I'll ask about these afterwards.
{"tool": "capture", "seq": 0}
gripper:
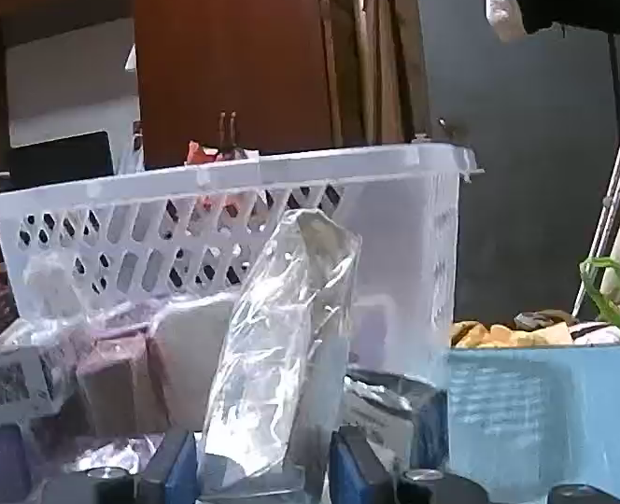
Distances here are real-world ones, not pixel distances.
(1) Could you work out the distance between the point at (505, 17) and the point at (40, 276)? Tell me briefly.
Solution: Around 4 feet.
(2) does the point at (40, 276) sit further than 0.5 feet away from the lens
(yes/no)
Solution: Yes.
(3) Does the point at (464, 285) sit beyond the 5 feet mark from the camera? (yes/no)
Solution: Yes.
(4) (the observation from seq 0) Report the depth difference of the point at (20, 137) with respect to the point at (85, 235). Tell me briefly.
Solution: 10 feet more distance.
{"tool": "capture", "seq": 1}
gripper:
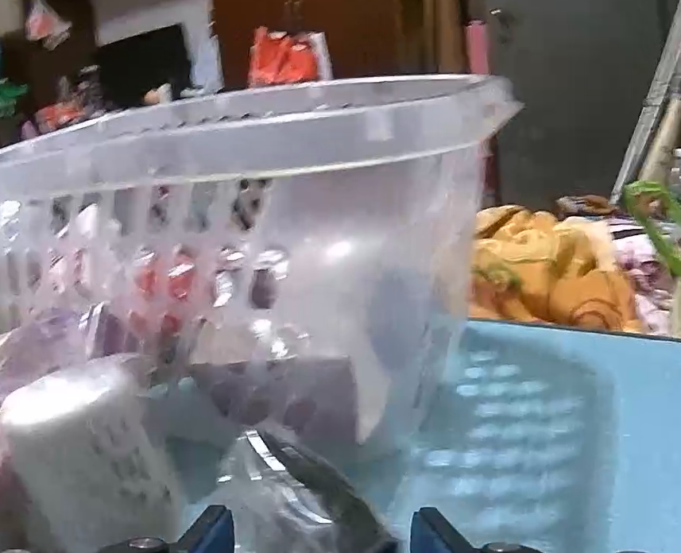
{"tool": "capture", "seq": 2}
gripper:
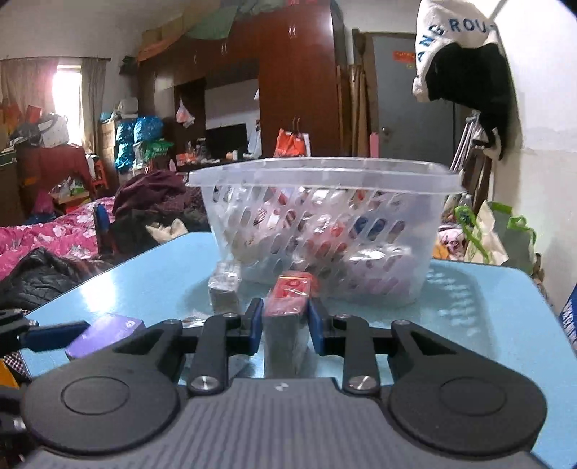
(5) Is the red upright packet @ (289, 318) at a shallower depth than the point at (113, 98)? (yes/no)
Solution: Yes.
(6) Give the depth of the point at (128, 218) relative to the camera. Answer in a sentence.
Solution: Its depth is about 3 feet.
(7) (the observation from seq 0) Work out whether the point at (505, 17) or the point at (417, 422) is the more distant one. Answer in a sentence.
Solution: My answer is the point at (505, 17).
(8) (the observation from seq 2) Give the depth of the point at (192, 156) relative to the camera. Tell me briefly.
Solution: Close to 10 feet.
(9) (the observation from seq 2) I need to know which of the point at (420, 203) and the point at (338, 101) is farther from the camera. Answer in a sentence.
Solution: The point at (338, 101) sits farther back.
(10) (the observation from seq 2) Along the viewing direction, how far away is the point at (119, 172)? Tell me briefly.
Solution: 9 feet or so.
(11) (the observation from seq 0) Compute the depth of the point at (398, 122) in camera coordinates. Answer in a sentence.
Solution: I'd say 9 feet.
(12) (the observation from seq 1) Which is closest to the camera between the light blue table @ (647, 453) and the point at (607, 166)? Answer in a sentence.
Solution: The light blue table @ (647, 453) is in front.
